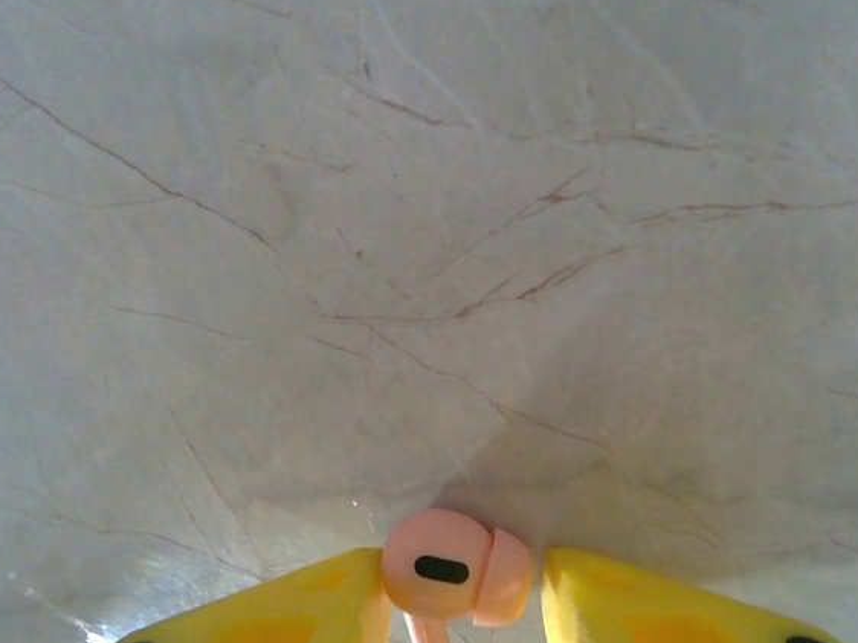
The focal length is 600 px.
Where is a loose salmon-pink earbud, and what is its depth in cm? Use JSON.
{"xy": [434, 567], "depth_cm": 8.4}
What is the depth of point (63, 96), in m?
0.077
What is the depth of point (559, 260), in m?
0.070
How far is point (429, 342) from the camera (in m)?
0.079
